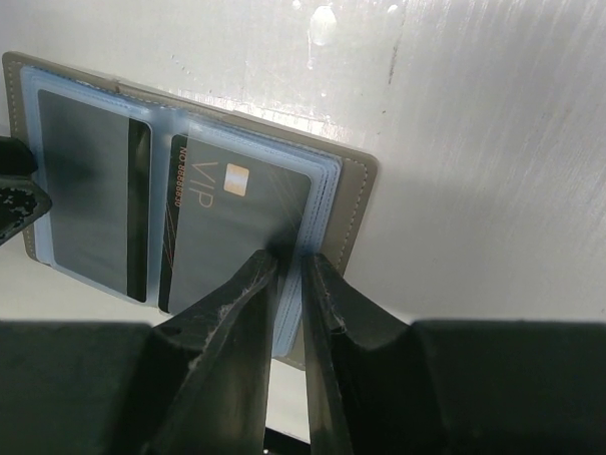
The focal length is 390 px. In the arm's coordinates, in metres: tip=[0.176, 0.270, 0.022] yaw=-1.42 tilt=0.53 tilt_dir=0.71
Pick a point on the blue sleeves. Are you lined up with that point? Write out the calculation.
Blue sleeves: at (312, 209)
Where the gripper would land: (290, 256)
Error right in the picture ≈ 0.008 m
Error up in the picture ≈ 0.021 m
Picture right, in the arm's axes = (cos(yaw), sin(yaw)) = (cos(-1.42), sin(-1.42)) = (0.150, -0.989)
Picture up, in the arm's axes = (-sin(yaw), cos(yaw)) = (0.989, 0.150)
Move = error right × picture right + error up × picture up = 0.008 × (0.150, -0.989) + 0.021 × (0.989, 0.150) = (0.022, -0.005) m
Target = tip + move = (0.176, 0.270) + (0.022, -0.005) = (0.198, 0.265) m
Length of the move = √(0.022² + (-0.005)²) = 0.023 m
Lined up (within 0.02 m)? 0.023 ≥ 0.02, so no
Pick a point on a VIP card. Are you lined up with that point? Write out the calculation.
VIP card: at (233, 224)
Where the gripper would land: (290, 256)
Error right in the picture ≈ -0.023 m
Error up in the picture ≈ 0.012 m
Picture right, in the arm's axes = (cos(yaw), sin(yaw)) = (cos(-1.42), sin(-1.42)) = (0.150, -0.989)
Picture up, in the arm's axes = (-sin(yaw), cos(yaw)) = (0.989, 0.150)
Move = error right × picture right + error up × picture up = -0.023 × (0.150, -0.989) + 0.012 × (0.989, 0.150) = (0.008, 0.025) m
Target = tip + move = (0.176, 0.270) + (0.008, 0.025) = (0.184, 0.295) m
Length of the move = √(0.008² + 0.025²) = 0.026 m
Lined up (within 0.02 m)? 0.026 ≥ 0.02, so no
